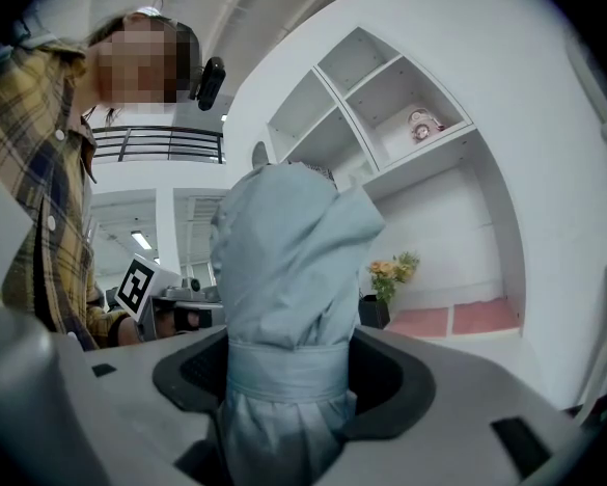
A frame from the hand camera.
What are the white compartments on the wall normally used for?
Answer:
They are normally used for storing or displaying things.
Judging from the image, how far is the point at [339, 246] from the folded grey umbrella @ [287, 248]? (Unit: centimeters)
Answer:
approx. 2.7 cm
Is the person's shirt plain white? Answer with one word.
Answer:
No
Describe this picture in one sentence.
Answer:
A gripper holds a bundle of light grey-blue fabric in front of white shelves with flowers, while a person in a plaid shirt stands on the left.
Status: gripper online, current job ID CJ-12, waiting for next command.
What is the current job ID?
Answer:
CJ-12
